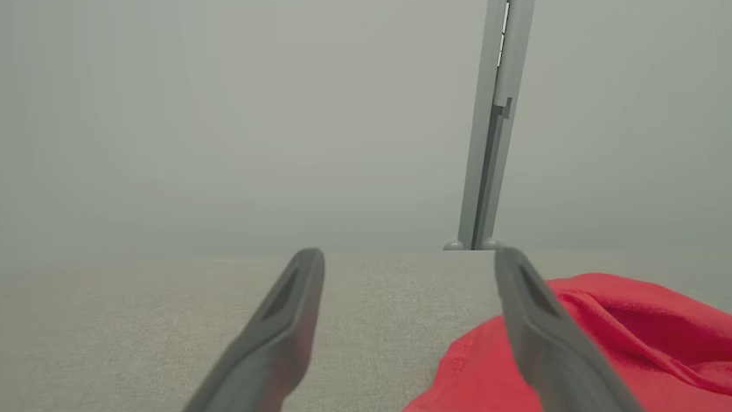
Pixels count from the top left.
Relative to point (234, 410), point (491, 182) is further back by 683mm.
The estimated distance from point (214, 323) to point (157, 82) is 449mm.
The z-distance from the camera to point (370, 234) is 772mm.
